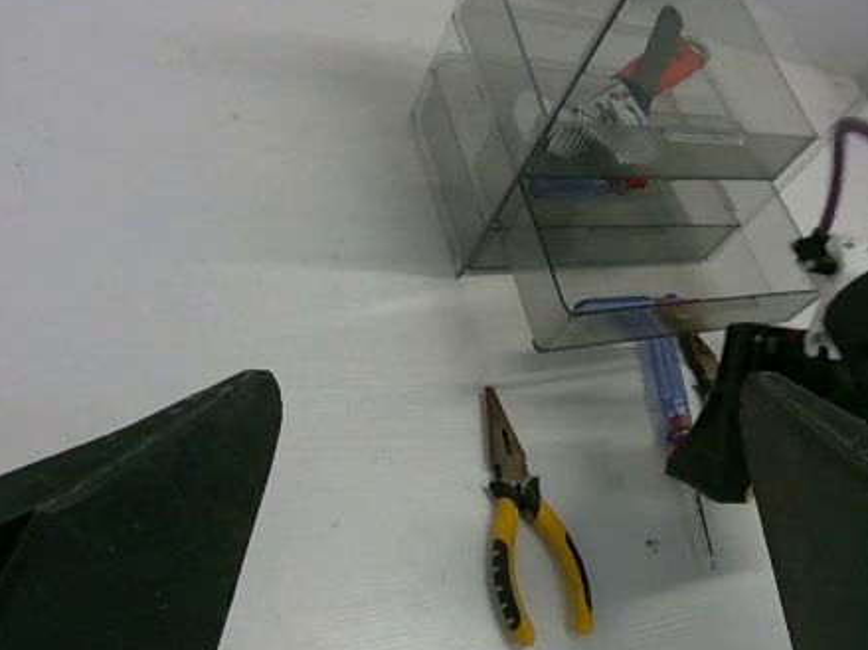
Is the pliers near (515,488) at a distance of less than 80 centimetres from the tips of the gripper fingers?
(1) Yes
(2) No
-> (1)
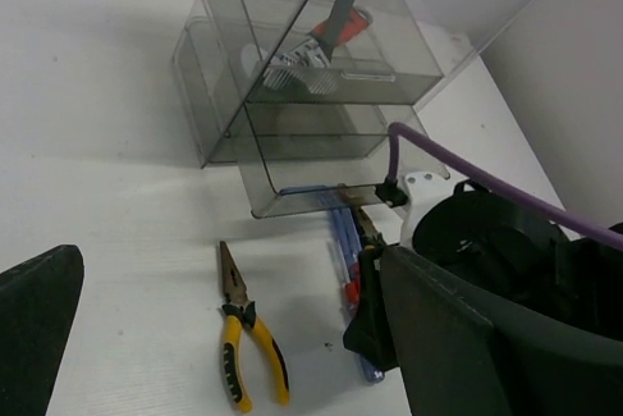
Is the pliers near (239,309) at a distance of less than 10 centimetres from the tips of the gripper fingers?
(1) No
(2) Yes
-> (1)
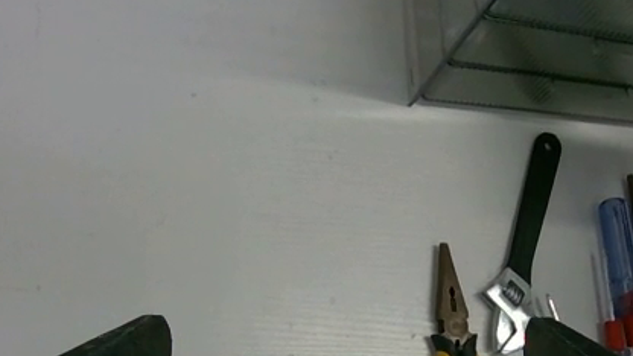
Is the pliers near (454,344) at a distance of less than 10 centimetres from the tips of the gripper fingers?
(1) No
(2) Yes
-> (1)
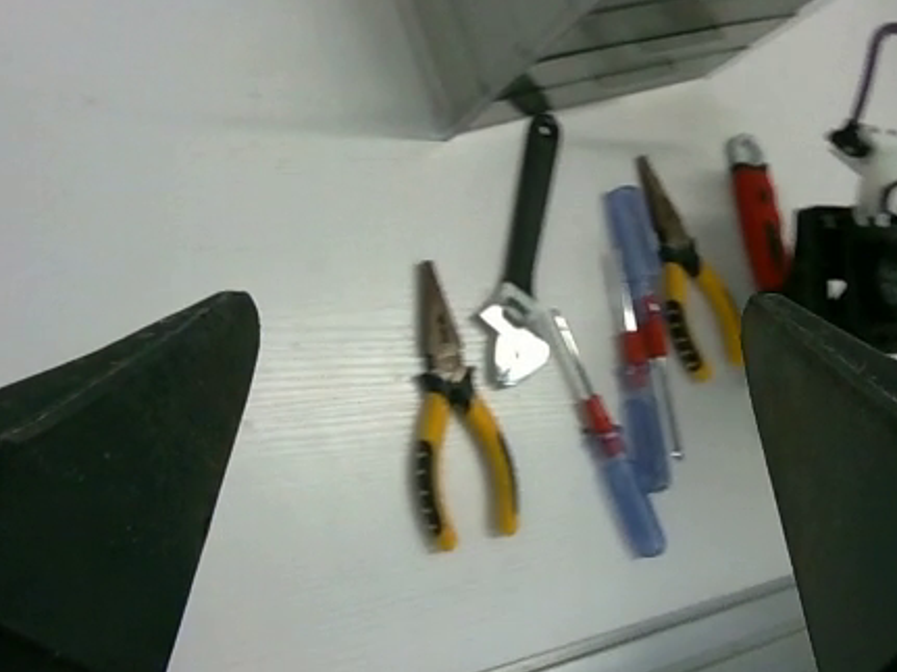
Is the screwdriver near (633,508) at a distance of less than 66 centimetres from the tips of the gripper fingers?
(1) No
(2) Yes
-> (2)
